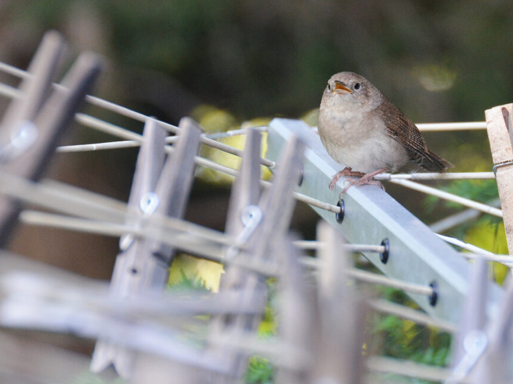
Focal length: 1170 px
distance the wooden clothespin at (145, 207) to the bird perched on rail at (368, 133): 349 mm
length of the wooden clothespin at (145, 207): 81 mm
